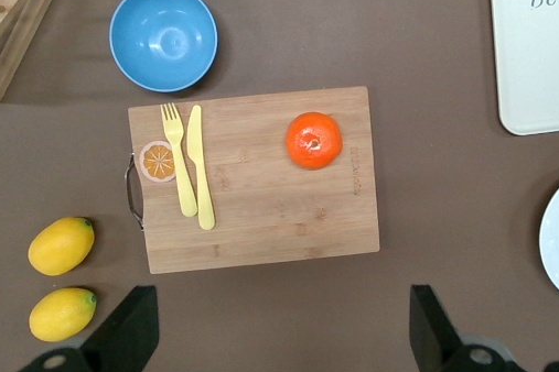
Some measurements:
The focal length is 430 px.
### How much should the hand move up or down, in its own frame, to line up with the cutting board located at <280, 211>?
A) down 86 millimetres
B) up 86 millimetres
A) down 86 millimetres

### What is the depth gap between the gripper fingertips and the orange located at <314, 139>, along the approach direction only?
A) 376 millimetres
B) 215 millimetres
A) 376 millimetres

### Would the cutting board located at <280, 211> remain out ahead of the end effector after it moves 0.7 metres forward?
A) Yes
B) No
B) No

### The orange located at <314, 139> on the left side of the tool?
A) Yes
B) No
B) No

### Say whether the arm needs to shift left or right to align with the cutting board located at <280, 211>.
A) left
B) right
A) left

